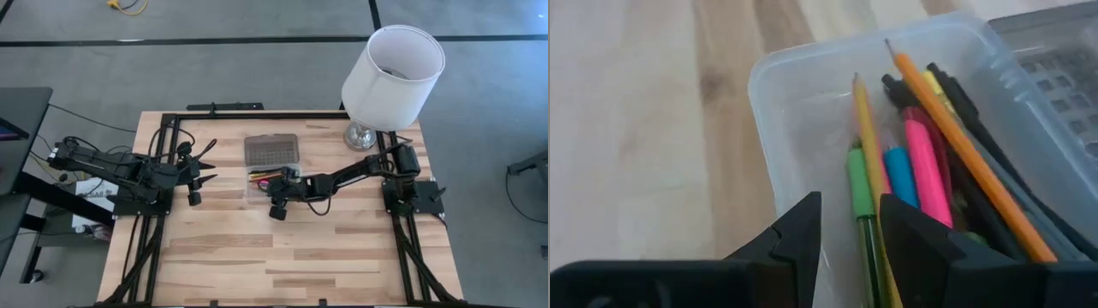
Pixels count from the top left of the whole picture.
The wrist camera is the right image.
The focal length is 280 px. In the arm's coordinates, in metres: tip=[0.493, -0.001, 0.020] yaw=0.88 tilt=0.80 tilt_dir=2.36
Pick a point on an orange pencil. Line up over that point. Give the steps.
Orange pencil: at (965, 146)
Where the gripper would land: (837, 222)
Gap right in the picture ≈ 0.061 m
Gap up in the picture ≈ 0.034 m
Picture right, in the arm's axes = (cos(yaw), sin(yaw)) = (cos(0.88), sin(0.88)) = (0.637, 0.771)
Picture up, in the arm's axes = (-sin(yaw), cos(yaw)) = (-0.771, 0.637)
Move = gap right × picture right + gap up × picture up = 0.061 × (0.637, 0.771) + 0.034 × (-0.771, 0.637) = (0.013, 0.069) m
New position = tip + move = (0.493, -0.001) + (0.013, 0.069) = (0.506, 0.068) m
Distance to move = √(0.013² + 0.069²) = 0.070 m
Lined up before the move (within 0.02 m)? 0.070 ≥ 0.02, so no
